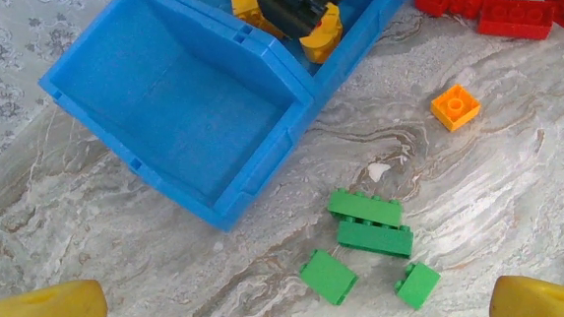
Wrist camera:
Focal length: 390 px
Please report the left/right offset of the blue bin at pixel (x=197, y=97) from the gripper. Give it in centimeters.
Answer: 12 cm left
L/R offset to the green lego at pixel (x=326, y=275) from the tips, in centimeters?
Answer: 3 cm right
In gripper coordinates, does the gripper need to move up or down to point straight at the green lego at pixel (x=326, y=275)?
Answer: down
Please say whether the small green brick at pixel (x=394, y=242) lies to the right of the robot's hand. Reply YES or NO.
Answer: YES
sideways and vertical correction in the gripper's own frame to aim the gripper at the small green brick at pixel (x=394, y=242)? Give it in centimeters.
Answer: 8 cm right, then 13 cm down
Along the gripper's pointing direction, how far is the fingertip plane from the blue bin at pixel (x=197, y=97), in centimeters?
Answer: 39 cm
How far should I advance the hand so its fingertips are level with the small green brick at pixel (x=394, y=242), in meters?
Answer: 0.19 m
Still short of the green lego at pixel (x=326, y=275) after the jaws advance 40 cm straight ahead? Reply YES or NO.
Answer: NO
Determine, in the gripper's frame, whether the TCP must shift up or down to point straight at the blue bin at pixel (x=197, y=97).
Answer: down
